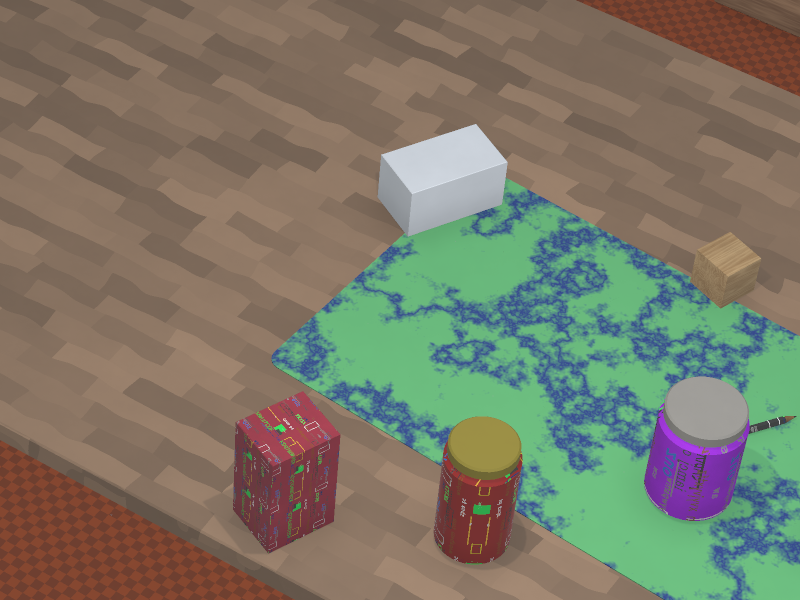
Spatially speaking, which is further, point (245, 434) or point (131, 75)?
point (131, 75)

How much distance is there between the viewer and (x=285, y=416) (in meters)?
2.33

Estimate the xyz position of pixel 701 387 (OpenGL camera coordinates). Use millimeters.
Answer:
(293, -85, -2397)

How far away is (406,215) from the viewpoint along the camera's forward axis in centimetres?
268.0

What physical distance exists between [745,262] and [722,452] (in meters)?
0.33

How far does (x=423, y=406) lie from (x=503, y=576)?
0.23 meters

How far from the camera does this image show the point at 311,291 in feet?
8.63

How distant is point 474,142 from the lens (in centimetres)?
271.2

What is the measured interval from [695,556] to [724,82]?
721mm

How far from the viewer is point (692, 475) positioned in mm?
2387

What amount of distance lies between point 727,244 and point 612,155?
222mm

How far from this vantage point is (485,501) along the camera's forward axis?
2.31 metres

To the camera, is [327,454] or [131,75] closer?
[327,454]

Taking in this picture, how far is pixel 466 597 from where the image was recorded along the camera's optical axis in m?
2.36

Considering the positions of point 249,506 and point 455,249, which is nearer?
point 249,506

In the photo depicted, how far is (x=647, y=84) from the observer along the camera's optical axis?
9.526ft

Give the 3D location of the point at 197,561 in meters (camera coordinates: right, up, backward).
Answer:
(-0.275, -0.354, -3.348)
